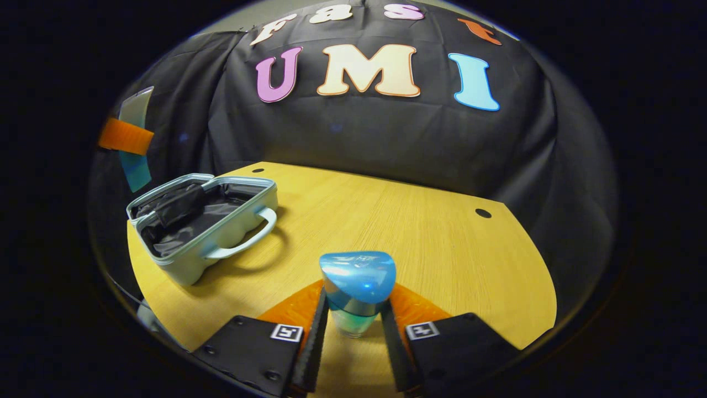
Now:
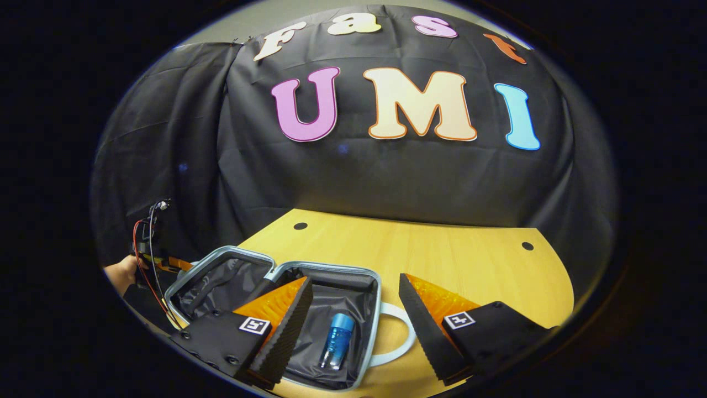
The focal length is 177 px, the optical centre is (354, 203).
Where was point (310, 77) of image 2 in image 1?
[282, 55]
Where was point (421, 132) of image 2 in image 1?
[361, 89]
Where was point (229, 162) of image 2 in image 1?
[217, 122]
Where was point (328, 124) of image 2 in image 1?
[289, 87]
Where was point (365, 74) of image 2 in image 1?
[324, 50]
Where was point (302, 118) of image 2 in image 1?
[272, 84]
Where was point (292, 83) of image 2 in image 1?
[270, 60]
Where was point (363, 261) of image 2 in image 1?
[288, 192]
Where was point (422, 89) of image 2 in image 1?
[369, 57]
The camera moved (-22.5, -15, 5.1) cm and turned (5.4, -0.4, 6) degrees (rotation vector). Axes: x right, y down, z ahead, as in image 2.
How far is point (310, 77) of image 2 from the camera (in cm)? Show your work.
In image 1: (282, 55)
Lens distortion: too large to triangulate
Depth by eye ≈ 48.3 cm
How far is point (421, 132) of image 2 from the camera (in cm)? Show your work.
In image 1: (361, 89)
Lens distortion: too large to triangulate
Depth by eye ≈ 49.4 cm
